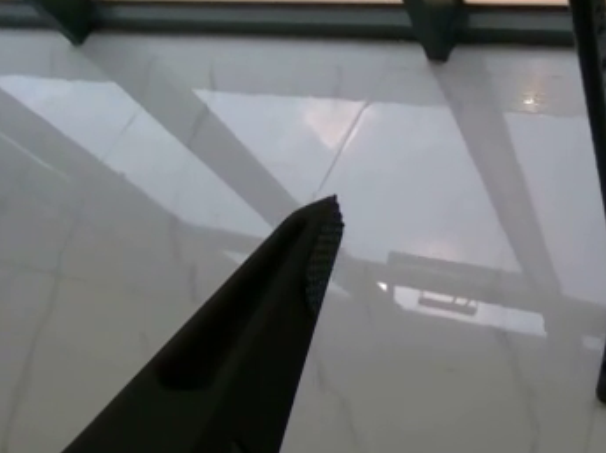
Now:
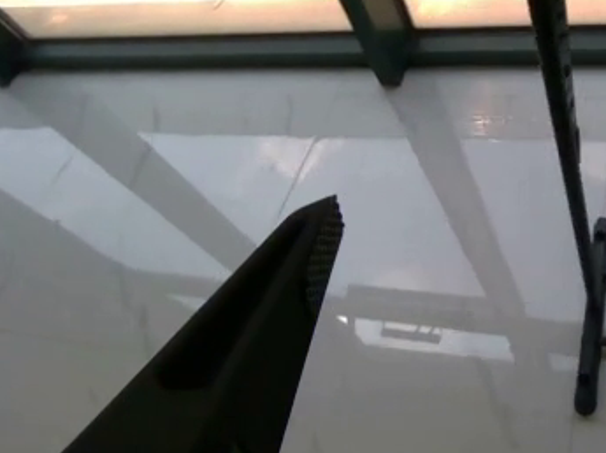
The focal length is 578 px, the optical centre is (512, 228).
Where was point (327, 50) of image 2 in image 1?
[378, 21]
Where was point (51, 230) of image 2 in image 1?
[117, 184]
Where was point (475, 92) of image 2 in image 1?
[522, 70]
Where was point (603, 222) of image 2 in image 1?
out of view
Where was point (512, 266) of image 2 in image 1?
[546, 249]
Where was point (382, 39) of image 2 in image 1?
[431, 14]
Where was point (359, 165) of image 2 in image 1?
[403, 139]
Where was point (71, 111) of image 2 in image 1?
[138, 70]
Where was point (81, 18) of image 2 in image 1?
out of view
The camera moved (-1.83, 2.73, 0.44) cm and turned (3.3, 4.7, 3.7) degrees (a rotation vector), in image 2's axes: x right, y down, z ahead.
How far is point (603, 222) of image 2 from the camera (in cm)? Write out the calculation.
Match in image 1: out of view, so can't triangulate
Estimated depth ≈ 100.1 cm
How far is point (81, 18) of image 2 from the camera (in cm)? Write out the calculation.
Match in image 1: out of view, so can't triangulate
Estimated depth ≈ 146.1 cm
